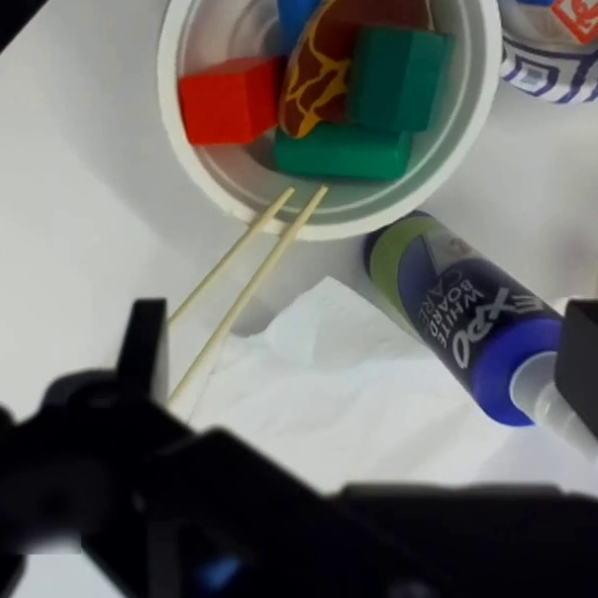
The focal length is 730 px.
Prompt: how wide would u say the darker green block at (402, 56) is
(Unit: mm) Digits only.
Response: 39

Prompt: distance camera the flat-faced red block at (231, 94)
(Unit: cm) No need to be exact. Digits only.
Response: 30

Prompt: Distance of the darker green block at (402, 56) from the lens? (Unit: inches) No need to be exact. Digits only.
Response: 11

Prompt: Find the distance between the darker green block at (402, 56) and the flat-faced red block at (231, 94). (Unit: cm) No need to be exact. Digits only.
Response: 7

